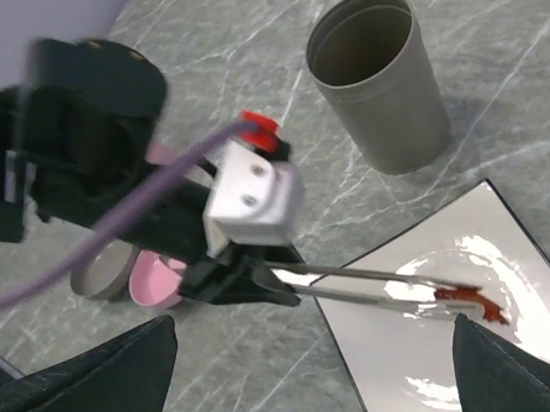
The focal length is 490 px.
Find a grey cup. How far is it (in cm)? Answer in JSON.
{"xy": [366, 59], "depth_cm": 50.0}
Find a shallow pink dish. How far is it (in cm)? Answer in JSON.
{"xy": [153, 285], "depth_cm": 62.6}
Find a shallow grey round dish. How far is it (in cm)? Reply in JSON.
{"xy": [99, 281], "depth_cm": 67.8}
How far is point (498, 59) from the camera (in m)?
0.540
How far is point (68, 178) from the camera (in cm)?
28.5
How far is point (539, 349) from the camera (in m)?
0.417
